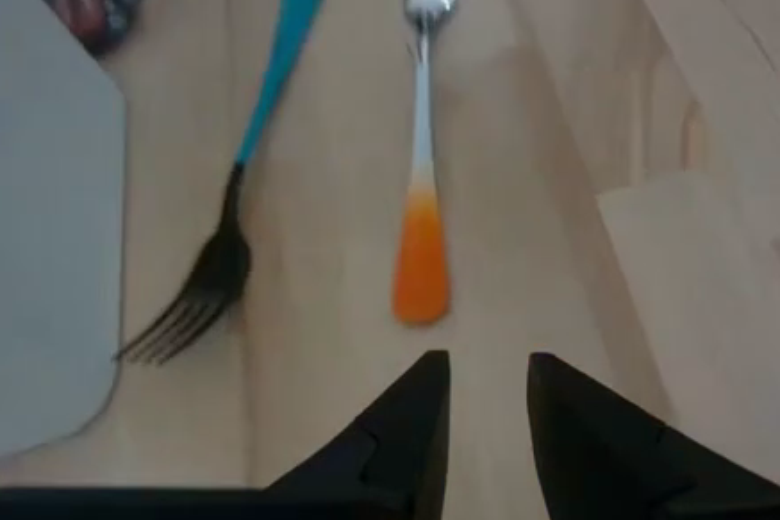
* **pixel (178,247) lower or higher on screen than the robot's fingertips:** higher
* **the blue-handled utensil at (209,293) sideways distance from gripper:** 10cm to the left
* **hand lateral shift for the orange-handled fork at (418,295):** 2cm to the left
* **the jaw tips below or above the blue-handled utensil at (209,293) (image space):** below
